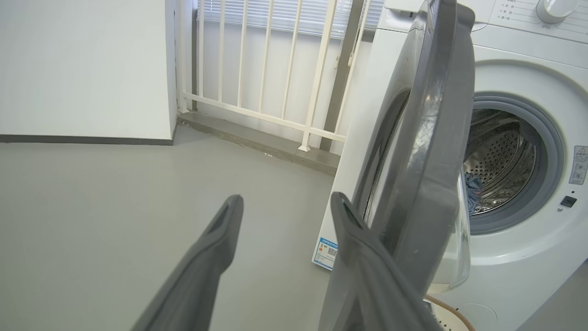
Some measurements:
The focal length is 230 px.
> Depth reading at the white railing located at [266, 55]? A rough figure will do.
1.3 m
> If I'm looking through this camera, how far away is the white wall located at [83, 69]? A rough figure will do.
1.1 m
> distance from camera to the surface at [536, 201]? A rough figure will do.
0.4 m
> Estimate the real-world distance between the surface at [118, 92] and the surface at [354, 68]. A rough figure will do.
1.3 m
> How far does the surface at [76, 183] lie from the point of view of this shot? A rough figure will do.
0.9 m
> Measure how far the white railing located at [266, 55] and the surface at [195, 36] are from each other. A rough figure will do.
0.5 m
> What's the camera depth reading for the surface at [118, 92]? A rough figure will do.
1.2 m
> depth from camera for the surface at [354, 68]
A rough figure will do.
1.2 m
